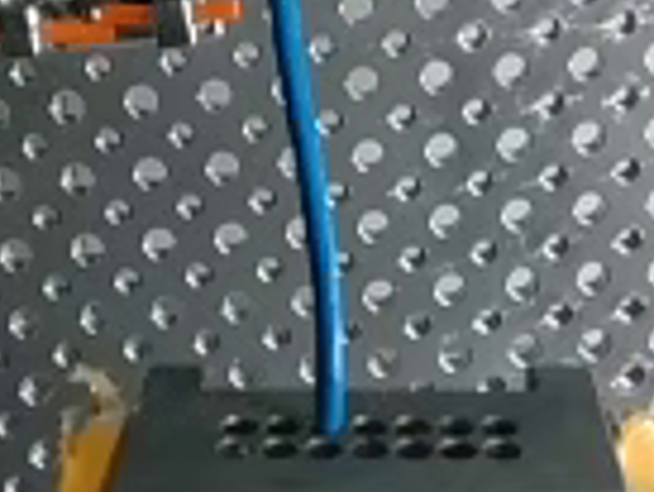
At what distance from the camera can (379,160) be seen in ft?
1.29

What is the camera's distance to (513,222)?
1.307 feet

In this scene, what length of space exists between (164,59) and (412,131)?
0.228ft

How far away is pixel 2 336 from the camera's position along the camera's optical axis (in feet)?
1.33

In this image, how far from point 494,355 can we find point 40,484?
13.7cm

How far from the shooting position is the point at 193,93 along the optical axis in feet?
1.27

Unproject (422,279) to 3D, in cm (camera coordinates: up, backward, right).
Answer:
(-0.9, -40.1, 2.7)

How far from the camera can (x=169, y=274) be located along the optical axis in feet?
1.31

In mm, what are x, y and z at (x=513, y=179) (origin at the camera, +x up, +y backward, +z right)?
(18, -393, 51)

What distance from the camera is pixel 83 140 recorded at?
0.39m

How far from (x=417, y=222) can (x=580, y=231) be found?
45 mm

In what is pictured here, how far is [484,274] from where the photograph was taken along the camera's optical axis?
401 mm

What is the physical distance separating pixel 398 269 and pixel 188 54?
0.271 feet

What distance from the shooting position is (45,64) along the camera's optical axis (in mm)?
384

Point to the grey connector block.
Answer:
(365, 489)

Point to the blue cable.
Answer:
(288, 21)
